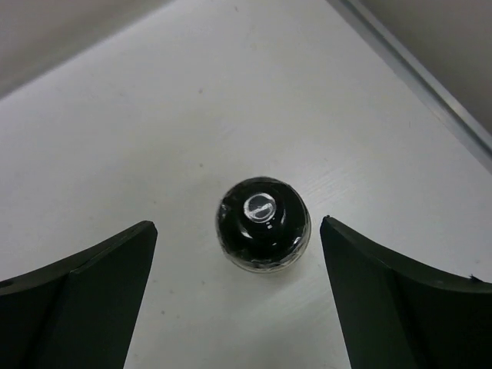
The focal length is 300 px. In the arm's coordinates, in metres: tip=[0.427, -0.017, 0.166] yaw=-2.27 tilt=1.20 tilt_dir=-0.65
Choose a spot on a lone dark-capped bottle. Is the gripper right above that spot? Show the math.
Lone dark-capped bottle: pixel (263, 224)
Where the gripper would land: (246, 237)
Gap right in the image ≈ 0.010 m
Gap up in the image ≈ 0.006 m
Image right, in the arm's axes = (cos(yaw), sin(yaw)) = (cos(-2.27), sin(-2.27)) = (-0.644, -0.765)
Image up, in the arm's axes = (-sin(yaw), cos(yaw)) = (0.765, -0.644)
Move = gap right * image right + gap up * image up = 0.010 * (-0.644, -0.765) + 0.006 * (0.765, -0.644) = (-0.002, -0.012) m
New position = tip + move = (0.427, -0.017) + (-0.002, -0.012) = (0.425, -0.029) m
Distance to move = sqrt((-0.002)^2 + (-0.012)^2) = 0.012 m
Lined up (within 0.02 m)? 0.012 < 0.02, so yes
